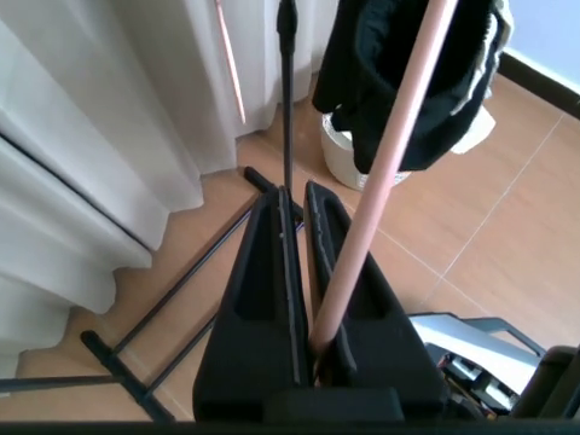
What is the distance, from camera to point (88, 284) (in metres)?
1.064

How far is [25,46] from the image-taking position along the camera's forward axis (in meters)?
0.539

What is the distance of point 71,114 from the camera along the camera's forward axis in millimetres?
676

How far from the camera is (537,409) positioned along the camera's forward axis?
1.334 ft

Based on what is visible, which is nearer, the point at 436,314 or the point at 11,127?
the point at 11,127

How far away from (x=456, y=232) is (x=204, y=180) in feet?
2.827

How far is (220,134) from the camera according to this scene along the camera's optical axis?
1.111 meters

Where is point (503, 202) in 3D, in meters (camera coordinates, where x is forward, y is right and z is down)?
(1.356, 0.711, -0.051)

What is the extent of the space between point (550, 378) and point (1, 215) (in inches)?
34.09

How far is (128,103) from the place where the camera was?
74.8cm

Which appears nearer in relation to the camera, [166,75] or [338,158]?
[166,75]

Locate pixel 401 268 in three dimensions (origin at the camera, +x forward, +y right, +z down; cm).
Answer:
(127.2, 35.2, 16.3)

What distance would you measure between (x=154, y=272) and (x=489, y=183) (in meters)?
1.169

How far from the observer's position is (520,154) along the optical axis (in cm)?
142.6

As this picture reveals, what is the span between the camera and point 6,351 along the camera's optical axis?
96.2cm

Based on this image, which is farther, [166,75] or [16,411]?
[16,411]

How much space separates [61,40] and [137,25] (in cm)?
14.6

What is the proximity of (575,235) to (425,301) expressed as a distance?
0.544 meters

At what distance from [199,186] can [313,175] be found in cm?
39.5

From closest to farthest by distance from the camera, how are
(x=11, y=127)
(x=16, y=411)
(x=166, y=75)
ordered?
(x=11, y=127)
(x=166, y=75)
(x=16, y=411)

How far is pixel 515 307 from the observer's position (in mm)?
1224

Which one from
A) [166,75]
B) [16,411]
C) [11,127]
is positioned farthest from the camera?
[16,411]

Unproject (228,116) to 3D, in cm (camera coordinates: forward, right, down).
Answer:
(109.3, -17.2, -28.2)
